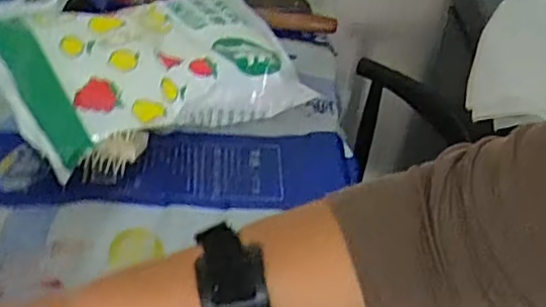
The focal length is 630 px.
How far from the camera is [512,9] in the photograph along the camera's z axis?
1.001 m

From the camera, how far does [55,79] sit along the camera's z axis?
75.2 cm

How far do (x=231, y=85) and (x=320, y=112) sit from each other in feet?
0.444

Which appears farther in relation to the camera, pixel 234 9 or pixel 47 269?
pixel 234 9

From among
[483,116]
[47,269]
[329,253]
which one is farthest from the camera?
[483,116]

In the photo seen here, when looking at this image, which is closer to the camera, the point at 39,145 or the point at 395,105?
the point at 39,145

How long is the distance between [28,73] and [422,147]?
1.973 ft

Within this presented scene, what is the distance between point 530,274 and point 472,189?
0.157 feet

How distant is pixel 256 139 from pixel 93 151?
0.212 metres

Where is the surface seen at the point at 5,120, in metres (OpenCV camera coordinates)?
(-0.347, -0.043, 0.806)

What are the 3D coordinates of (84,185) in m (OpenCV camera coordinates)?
(-0.225, 0.038, 0.743)

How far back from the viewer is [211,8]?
93.1cm

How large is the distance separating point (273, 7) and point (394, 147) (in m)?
0.341

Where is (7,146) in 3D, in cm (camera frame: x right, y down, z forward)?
(-33.6, -0.8, 78.6)

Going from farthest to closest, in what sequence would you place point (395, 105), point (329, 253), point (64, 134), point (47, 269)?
point (395, 105) > point (64, 134) > point (47, 269) > point (329, 253)

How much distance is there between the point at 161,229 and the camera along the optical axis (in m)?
0.700

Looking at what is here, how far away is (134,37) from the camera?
2.630 ft

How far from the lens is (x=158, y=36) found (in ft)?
2.685

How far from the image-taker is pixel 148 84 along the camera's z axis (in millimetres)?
732

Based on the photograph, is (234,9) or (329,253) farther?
(234,9)

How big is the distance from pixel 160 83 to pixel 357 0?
2.108 ft

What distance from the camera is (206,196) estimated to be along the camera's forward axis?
76.1 cm

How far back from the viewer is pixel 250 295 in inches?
12.55
